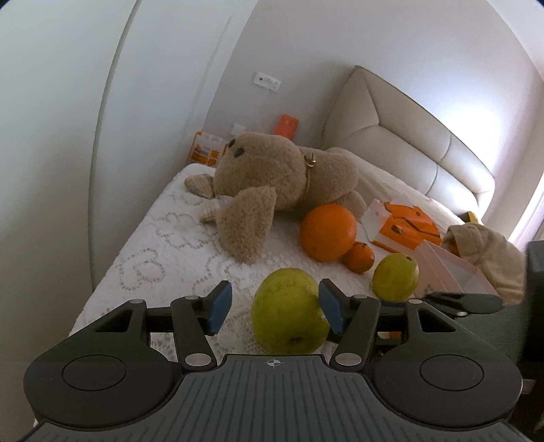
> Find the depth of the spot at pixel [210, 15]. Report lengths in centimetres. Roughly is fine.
It's roughly 66 centimetres from the lens.
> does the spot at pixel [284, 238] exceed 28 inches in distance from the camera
no
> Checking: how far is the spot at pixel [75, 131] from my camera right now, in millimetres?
The depth is 325 millimetres.
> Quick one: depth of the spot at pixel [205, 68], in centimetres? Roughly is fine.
The depth is 98 centimetres.
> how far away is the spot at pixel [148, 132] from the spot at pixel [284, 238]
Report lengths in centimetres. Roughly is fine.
Around 63 centimetres.
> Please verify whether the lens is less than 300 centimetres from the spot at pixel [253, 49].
yes
